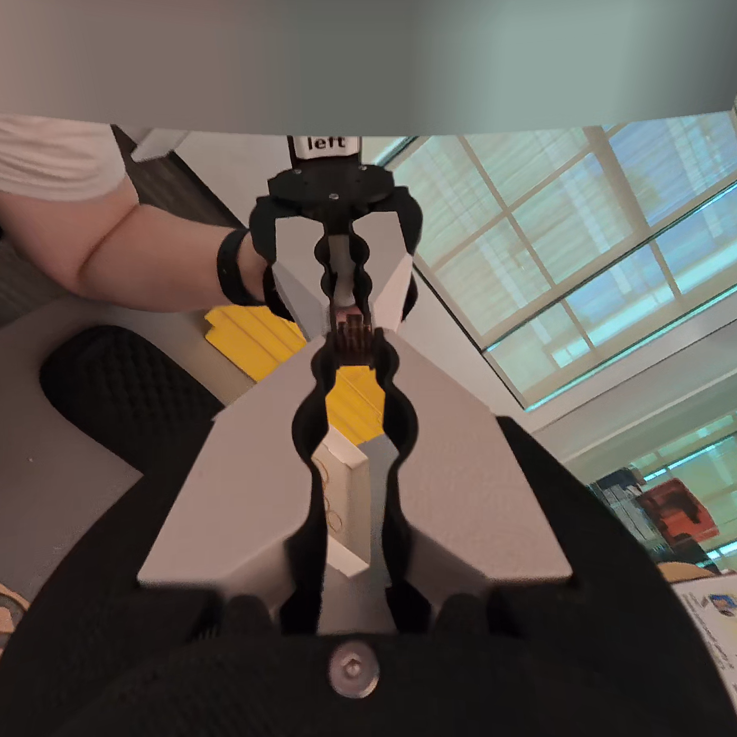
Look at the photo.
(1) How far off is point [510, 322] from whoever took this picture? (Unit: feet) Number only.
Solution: 10.8
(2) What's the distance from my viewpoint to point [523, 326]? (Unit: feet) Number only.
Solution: 10.8
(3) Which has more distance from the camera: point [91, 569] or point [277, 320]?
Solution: point [277, 320]
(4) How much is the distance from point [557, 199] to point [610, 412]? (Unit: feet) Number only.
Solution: 5.5
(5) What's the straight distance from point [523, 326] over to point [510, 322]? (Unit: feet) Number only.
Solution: 0.4
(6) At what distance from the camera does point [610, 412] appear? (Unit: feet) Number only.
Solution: 11.0
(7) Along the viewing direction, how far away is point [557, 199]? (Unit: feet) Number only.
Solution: 9.4
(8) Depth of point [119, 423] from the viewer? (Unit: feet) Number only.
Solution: 1.1
